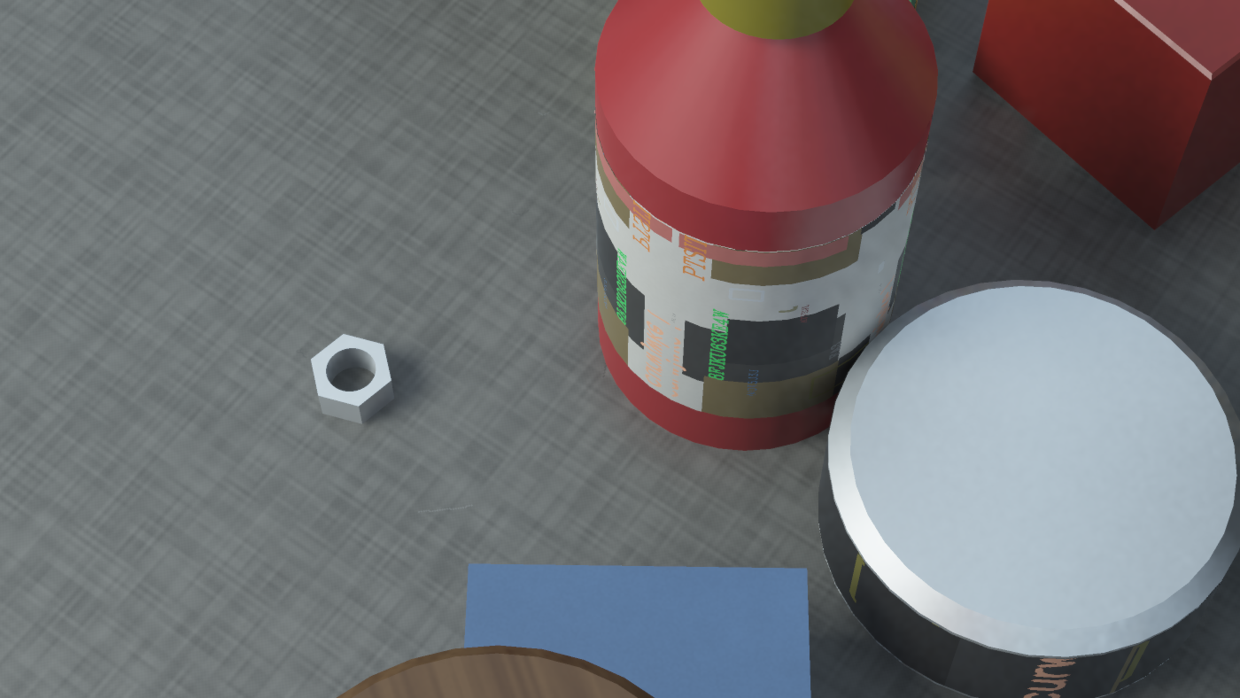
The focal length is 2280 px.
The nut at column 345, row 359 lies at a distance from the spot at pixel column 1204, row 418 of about 18 centimetres.
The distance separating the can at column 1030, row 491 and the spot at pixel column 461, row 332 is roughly 13 centimetres.
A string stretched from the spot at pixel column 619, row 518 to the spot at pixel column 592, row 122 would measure 10 centimetres.
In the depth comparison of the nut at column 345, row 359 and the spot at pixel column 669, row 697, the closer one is the spot at pixel column 669, row 697.
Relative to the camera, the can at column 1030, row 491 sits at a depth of 45 centimetres.
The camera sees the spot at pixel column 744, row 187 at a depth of 41 centimetres.
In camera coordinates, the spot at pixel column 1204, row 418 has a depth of 46 centimetres.
